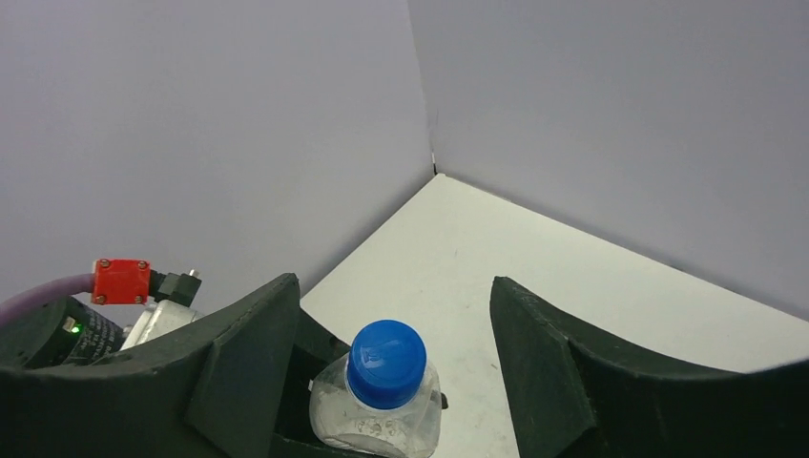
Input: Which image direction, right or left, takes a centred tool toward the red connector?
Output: left
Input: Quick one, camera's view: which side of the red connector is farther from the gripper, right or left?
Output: left
